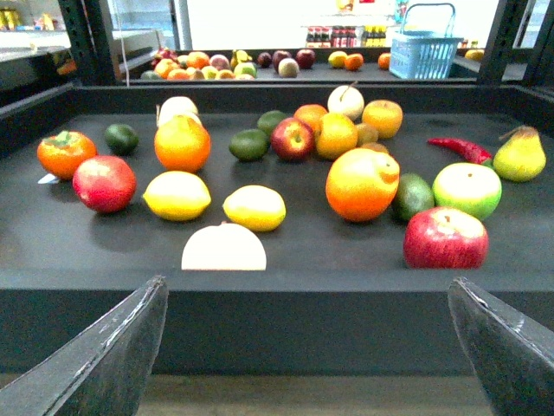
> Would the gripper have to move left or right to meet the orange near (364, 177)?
Right.
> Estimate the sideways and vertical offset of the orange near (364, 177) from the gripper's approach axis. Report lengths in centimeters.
Right 10.1 cm / down 11.0 cm.
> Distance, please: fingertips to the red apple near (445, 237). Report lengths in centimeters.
Approximately 27.8 cm.
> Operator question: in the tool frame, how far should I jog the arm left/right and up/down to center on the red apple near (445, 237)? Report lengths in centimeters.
Right 15.4 cm / down 11.8 cm.
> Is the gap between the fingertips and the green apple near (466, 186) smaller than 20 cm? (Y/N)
N.
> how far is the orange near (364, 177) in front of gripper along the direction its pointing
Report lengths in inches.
Approximately 12.7 in.
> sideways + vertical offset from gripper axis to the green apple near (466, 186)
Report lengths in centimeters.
Right 23.8 cm / down 12.6 cm.
